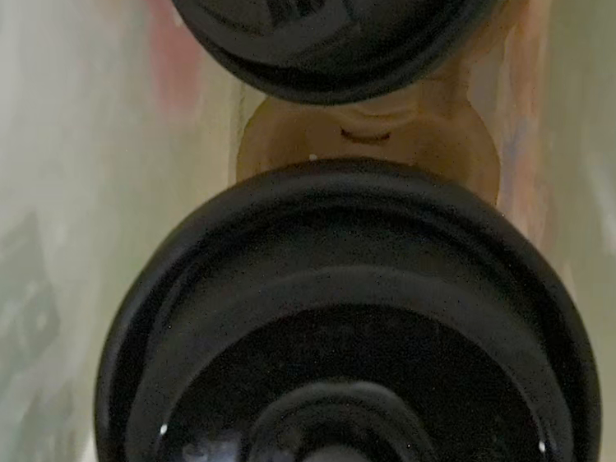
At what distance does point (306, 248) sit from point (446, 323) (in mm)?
22

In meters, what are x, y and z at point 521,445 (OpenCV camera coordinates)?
(0.031, 0.028, 0.082)

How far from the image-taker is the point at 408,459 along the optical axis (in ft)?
0.260

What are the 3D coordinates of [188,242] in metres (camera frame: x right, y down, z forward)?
(-0.018, 0.001, 0.089)

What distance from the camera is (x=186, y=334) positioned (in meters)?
0.083

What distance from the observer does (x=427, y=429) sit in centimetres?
8.2

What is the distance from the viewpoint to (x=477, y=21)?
9.9cm

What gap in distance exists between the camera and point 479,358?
80mm

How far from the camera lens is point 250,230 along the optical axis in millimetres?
89

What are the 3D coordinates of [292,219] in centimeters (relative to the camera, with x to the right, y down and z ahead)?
(-0.2, -0.2, 8.8)

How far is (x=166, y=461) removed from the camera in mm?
86

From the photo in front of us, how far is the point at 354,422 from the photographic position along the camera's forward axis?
0.080 meters

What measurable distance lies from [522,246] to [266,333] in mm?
42

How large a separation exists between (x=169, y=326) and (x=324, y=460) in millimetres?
30

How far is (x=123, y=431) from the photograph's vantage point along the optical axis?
3.85 inches

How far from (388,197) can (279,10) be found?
4.3cm

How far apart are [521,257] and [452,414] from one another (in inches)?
0.97
